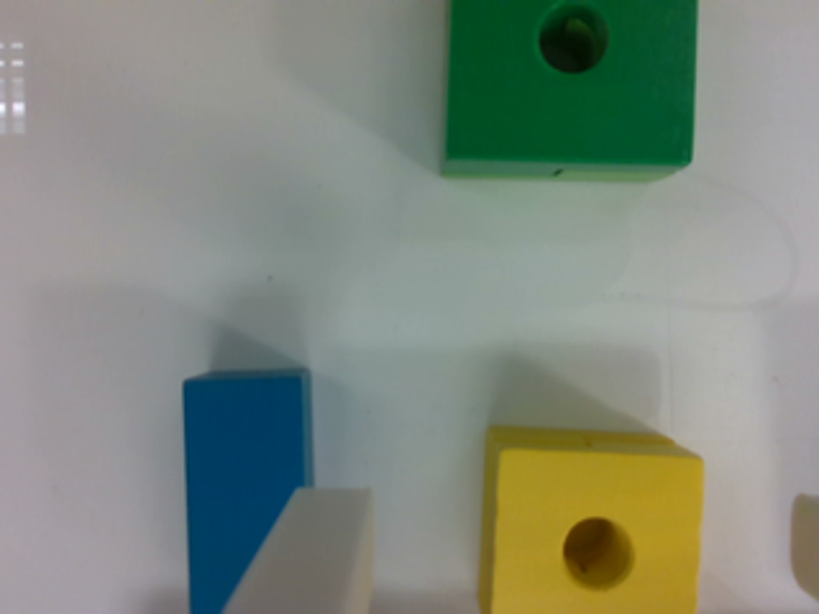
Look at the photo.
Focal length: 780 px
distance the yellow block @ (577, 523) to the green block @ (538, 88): 4 inches
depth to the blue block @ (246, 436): 8 inches
